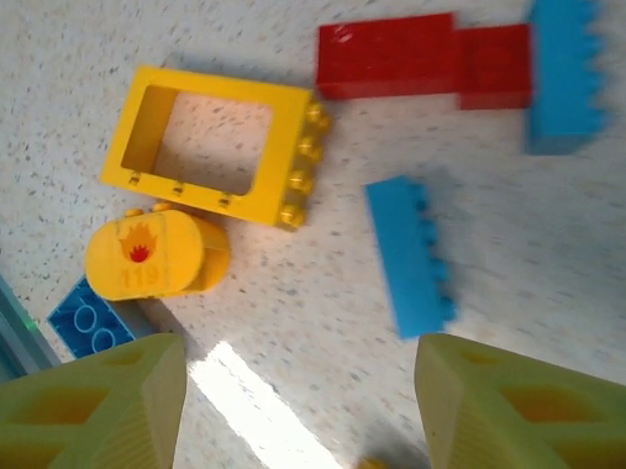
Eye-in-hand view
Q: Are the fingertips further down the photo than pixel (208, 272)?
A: Yes.
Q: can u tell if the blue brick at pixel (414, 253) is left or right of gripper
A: That's right.
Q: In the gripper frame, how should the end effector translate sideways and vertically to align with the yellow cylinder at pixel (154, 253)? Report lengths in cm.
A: It's 6.5cm left and 5.8cm down in the gripper's frame.
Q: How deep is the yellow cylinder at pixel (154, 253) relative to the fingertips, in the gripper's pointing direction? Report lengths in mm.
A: Around 116mm to go.
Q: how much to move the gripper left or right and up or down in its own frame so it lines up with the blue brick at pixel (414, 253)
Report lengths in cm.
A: In the tool frame, pointing the fingers straight at the blue brick at pixel (414, 253) calls for a shift of 4.6cm right and 3.9cm down.
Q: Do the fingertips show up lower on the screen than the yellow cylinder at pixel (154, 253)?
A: Yes.
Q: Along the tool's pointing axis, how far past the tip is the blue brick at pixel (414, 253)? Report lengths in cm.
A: 9.0cm from the fingertips.
